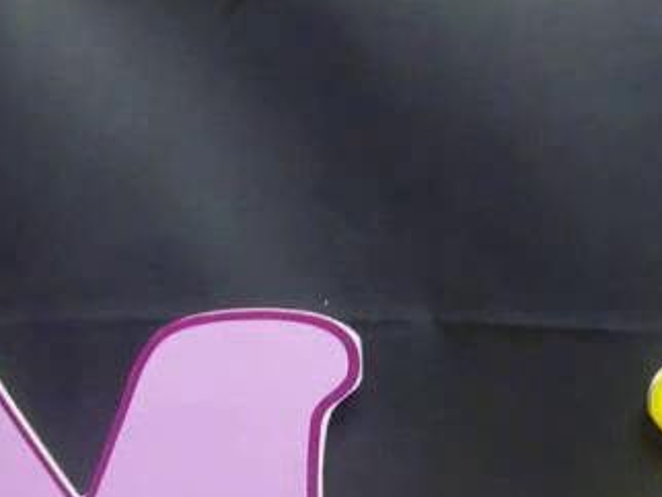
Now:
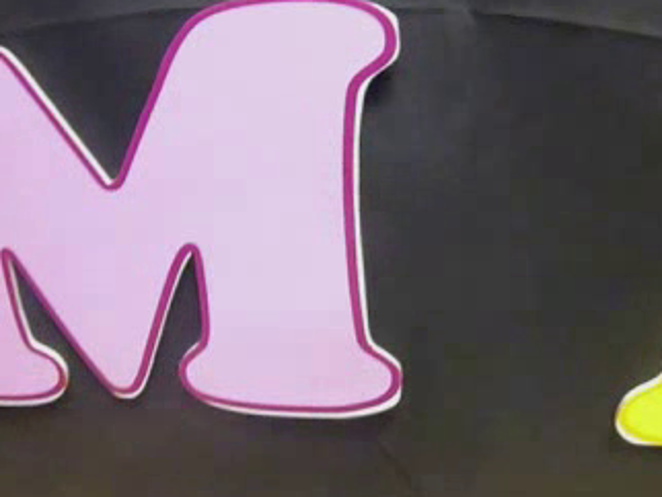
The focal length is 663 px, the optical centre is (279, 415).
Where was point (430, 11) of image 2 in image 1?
[393, 322]
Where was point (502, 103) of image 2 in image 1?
[464, 417]
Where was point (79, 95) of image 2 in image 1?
[46, 395]
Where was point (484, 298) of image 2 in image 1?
out of view
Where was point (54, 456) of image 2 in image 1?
out of view
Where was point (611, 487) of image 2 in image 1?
out of view
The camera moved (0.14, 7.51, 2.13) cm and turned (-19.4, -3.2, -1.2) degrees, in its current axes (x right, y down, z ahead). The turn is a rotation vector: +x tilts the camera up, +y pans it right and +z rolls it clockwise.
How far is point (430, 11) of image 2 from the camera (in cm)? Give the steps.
Match in image 1: (393, 322)
Lens distortion: too large to triangulate
Depth by eye ≈ 27.4 cm
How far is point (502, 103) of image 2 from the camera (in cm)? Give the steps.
Match in image 1: (464, 417)
Lens distortion: too large to triangulate
Depth by eye ≈ 29.5 cm
